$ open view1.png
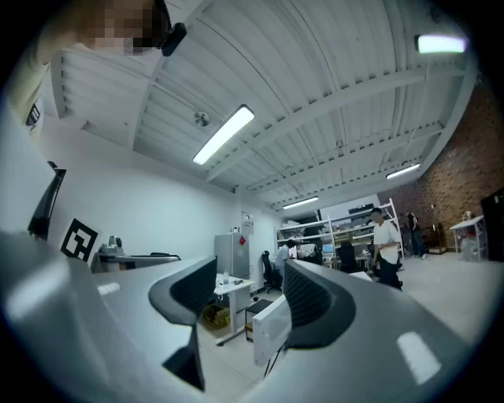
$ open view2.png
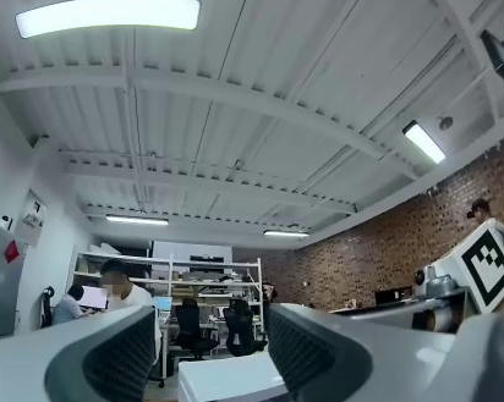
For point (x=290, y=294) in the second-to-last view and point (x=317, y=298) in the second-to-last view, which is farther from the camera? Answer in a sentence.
Depth comparison of point (x=290, y=294) in the second-to-last view and point (x=317, y=298) in the second-to-last view: the farther is point (x=290, y=294) in the second-to-last view.
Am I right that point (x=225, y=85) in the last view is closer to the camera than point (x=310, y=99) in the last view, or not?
yes
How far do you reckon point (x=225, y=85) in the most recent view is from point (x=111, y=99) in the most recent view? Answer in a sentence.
The straight-line distance between point (x=225, y=85) in the most recent view and point (x=111, y=99) in the most recent view is 55.2 in.
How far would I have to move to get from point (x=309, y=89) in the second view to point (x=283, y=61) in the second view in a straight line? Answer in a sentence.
Taking depth into account, point (x=309, y=89) in the second view and point (x=283, y=61) in the second view are 18.6 in apart.
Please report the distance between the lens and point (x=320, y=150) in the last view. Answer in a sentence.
The camera is separated from point (x=320, y=150) in the last view by 119.8 in.
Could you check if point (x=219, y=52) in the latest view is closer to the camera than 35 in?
no
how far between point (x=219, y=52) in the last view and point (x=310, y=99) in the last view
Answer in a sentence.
As the crow flies, point (x=219, y=52) in the last view to point (x=310, y=99) in the last view is 47.2 in.
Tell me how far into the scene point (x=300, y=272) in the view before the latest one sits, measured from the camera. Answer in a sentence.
Looking through the camera, point (x=300, y=272) in the view before the latest one is about 2.7 in away.
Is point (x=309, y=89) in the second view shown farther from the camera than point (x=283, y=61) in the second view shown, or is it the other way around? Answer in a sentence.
Of point (x=309, y=89) in the second view shown and point (x=283, y=61) in the second view shown, the one farther from the camera is point (x=309, y=89) in the second view shown.
